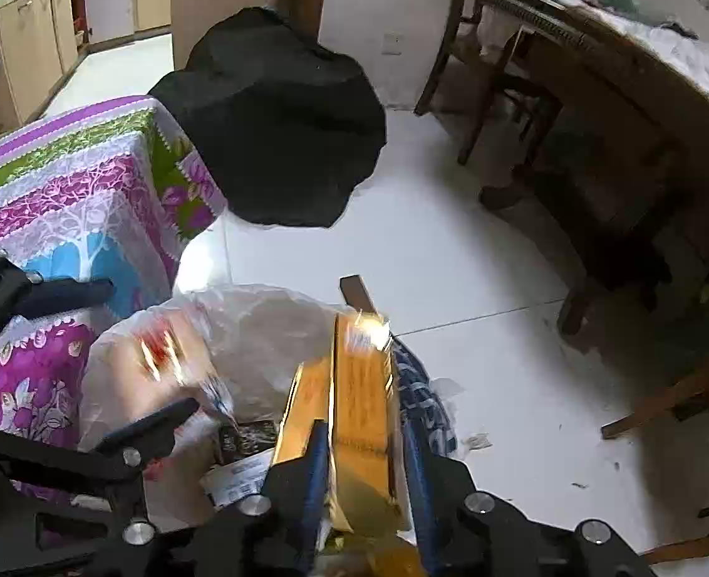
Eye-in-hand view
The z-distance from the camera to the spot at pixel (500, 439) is 731 millimeters.
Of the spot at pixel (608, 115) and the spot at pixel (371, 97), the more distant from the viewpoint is the spot at pixel (371, 97).
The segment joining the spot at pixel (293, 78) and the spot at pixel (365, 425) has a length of 1155 millimeters.
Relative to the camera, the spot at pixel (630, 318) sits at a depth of 1031 millimeters.
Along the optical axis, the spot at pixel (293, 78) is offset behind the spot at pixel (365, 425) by 915 millimeters.
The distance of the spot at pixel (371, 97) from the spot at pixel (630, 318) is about 1135 millimeters.
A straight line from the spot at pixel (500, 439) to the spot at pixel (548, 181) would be 794 millimeters long.
